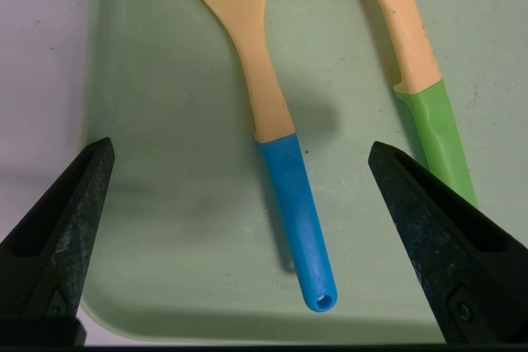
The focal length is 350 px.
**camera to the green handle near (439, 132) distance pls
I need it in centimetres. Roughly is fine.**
14

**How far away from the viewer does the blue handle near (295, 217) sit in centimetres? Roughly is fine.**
13

